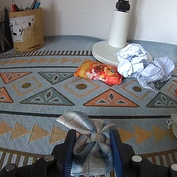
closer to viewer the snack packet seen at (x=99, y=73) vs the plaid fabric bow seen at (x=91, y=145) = the plaid fabric bow
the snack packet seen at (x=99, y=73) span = 7.9 cm
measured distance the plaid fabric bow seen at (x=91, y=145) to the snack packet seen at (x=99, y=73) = 14.7 cm
